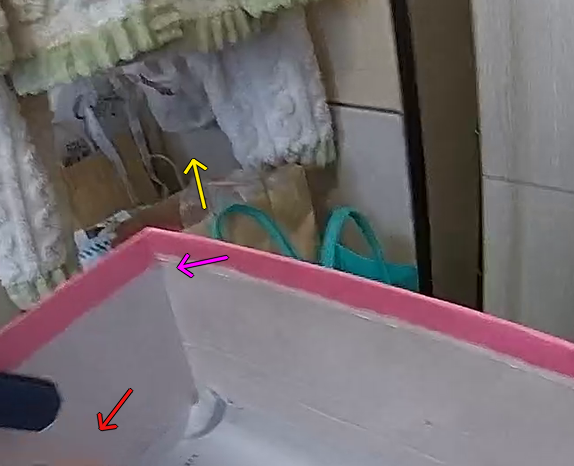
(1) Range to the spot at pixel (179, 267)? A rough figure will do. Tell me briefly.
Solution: Depth: 262 mm.
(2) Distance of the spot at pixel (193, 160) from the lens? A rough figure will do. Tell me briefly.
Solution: Maybe 1419 mm.
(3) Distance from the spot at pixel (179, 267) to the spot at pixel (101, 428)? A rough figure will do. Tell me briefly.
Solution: Estimated: 75 mm.
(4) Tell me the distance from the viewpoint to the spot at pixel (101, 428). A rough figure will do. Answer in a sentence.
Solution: That's 261 mm.
